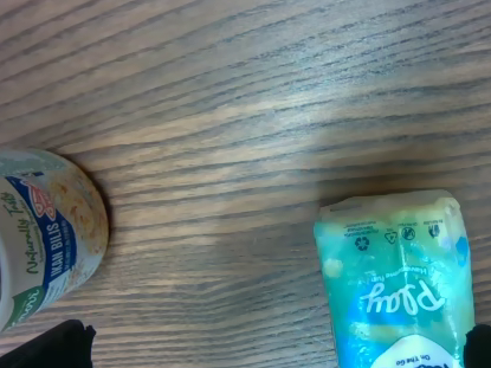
If the camera were level and pointing due north, would the green-lidded jar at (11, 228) be toward the west or east?
west

If the arm reached for the image centre instead of the green-lidded jar, which way would it be off from the green-lidded jar, right or left?
right

